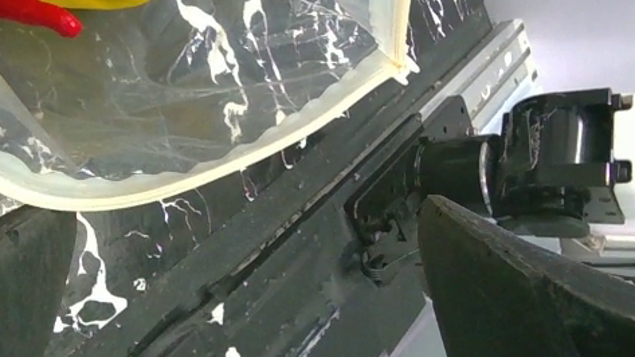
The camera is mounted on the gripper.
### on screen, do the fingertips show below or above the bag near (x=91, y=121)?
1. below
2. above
1

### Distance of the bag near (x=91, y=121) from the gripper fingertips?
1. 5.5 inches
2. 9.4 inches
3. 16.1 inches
1

